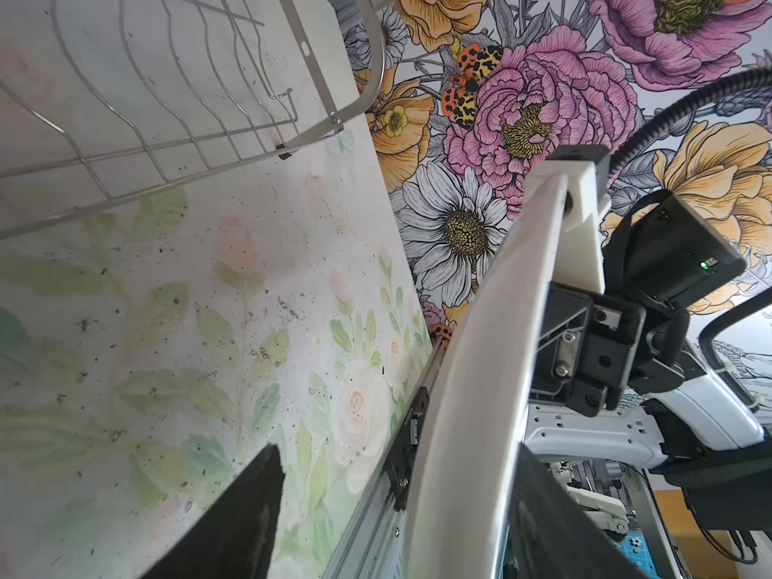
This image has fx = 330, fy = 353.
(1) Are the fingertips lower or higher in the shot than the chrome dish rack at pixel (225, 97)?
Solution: Lower.
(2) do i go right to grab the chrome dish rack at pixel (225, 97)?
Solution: Nope.
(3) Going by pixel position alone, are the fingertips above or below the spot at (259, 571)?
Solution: Above.
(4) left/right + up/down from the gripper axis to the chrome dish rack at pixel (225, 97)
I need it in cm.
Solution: 16.5 cm to the left; 9.4 cm up.
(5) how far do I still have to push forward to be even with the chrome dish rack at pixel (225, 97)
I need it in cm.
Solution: 29.1 cm.
